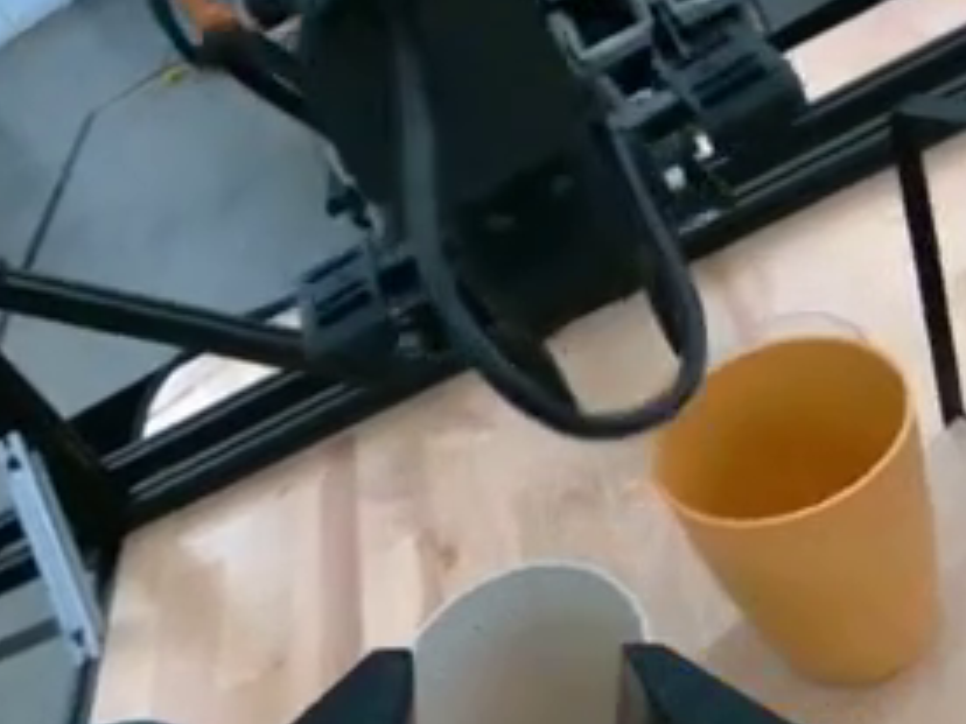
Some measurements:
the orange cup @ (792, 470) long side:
11.2 cm.
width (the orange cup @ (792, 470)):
7.0 cm.
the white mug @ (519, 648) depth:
34.6 cm.
